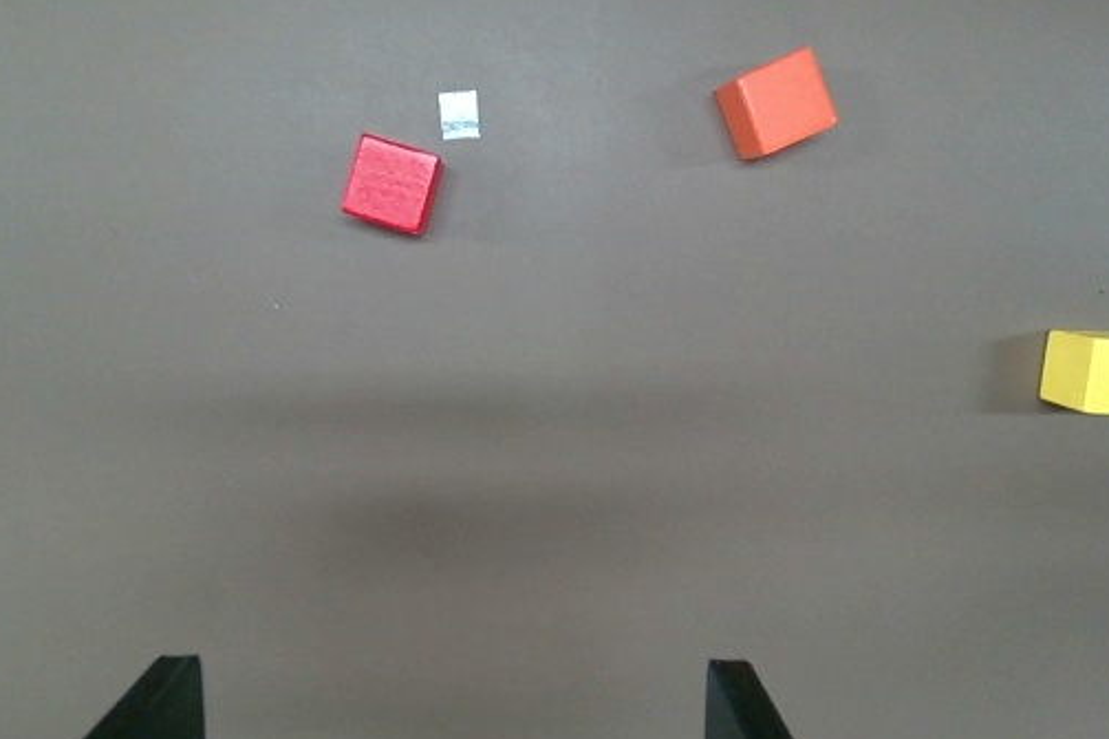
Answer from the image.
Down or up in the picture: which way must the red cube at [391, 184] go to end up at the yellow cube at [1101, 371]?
Down.

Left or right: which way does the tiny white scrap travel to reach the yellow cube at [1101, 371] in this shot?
Right.

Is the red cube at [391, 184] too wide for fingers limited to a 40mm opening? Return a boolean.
True

